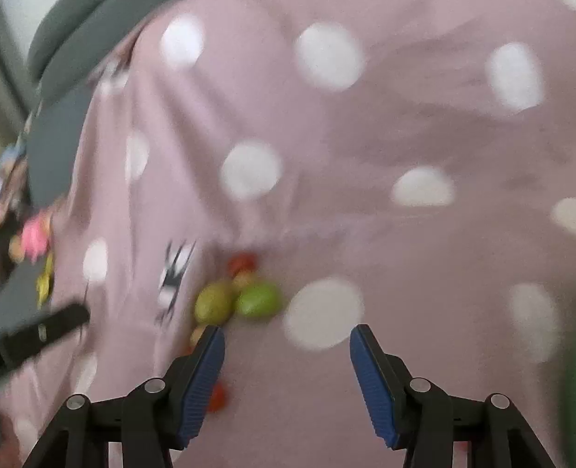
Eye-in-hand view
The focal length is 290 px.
1. How distant is the spot at pixel (374, 76) from the green fruit at (259, 300) in cm? Just the number.
24.1
2. Can you tell how far the spot at pixel (103, 352) is from the camera in cm? Just the number.
27.8
3. Estimate the real-world distance between the spot at pixel (103, 352) and the spot at pixel (251, 59). Use cm. Just the number.
38.7
4. Give me the range from the camera to the green fruit at (259, 300). Use cm. Just the number.
24.1
5. From this vantage point, how far off is the spot at pixel (251, 59) in cm? Just the number.
27.5
6. Nearer to camera: the spot at pixel (246, 156), or the spot at pixel (356, 56)?
spot at pixel (356, 56)
7. How far off is the spot at pixel (374, 76) from whoever took this picture in cm? Just the number.
24.3
